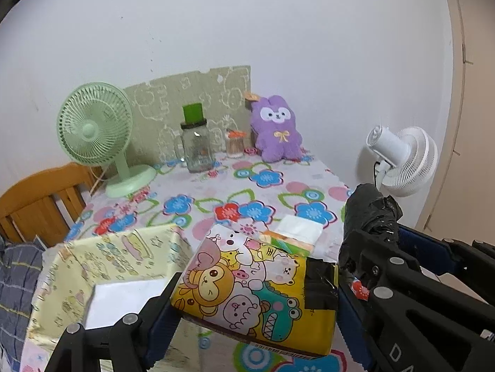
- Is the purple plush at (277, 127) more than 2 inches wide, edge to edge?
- yes
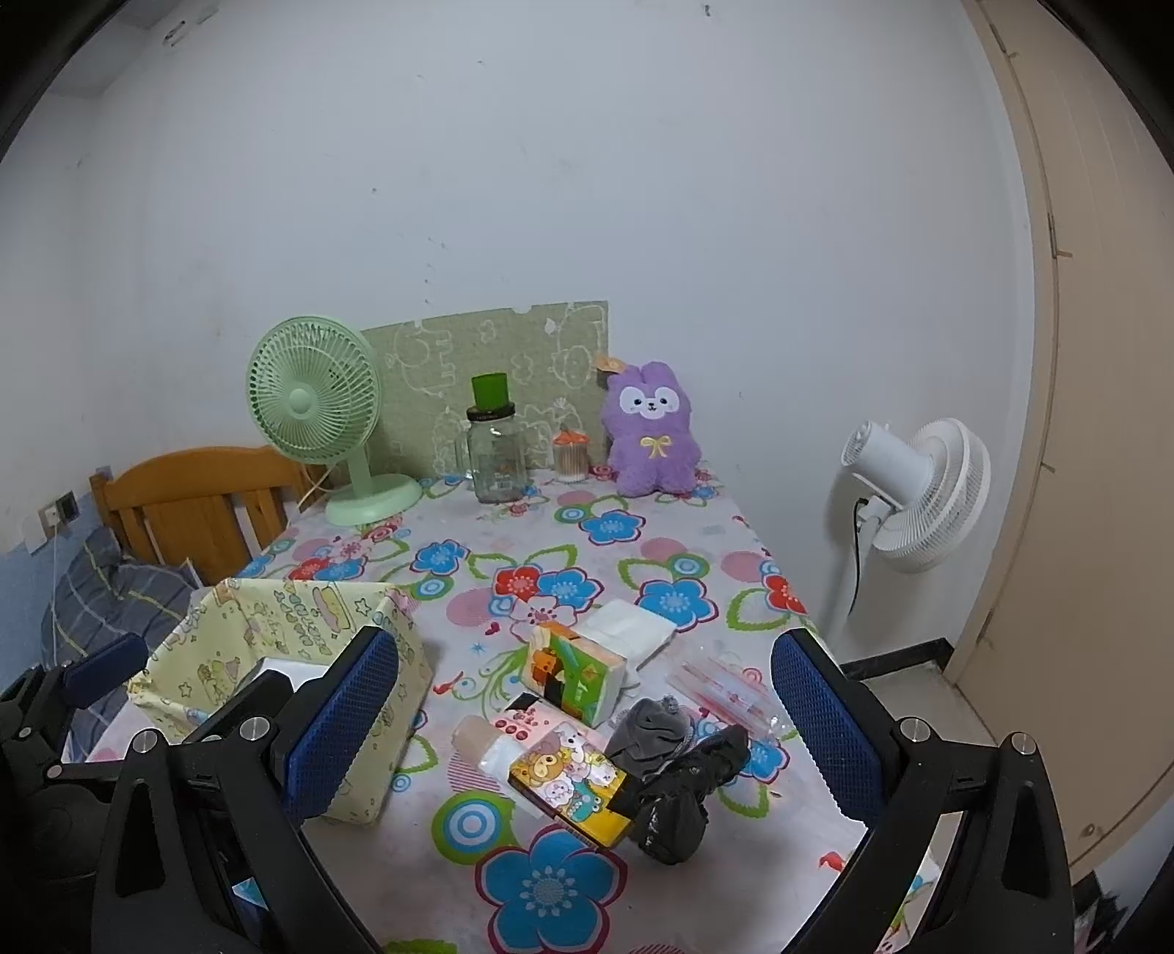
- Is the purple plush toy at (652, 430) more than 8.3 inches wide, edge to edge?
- no
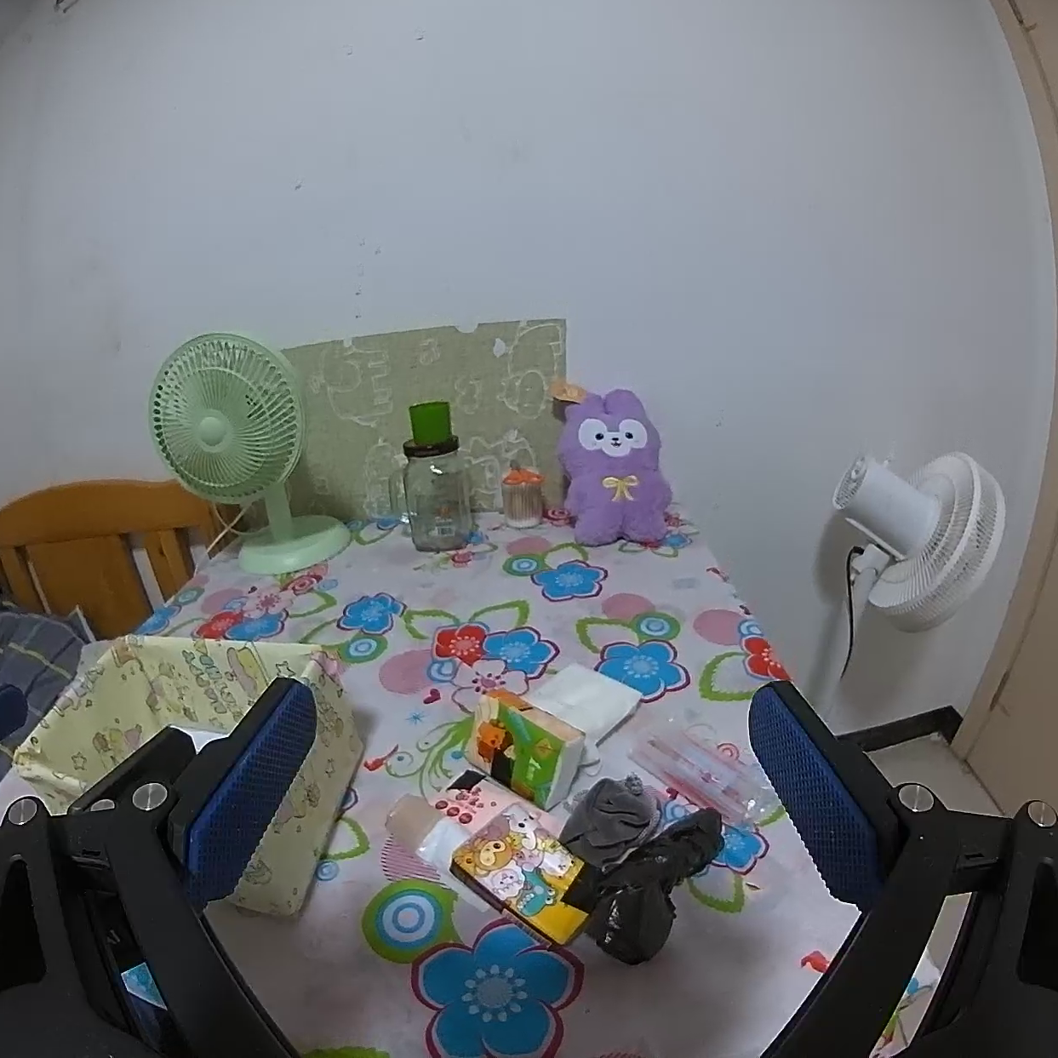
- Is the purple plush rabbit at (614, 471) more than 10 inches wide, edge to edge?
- no
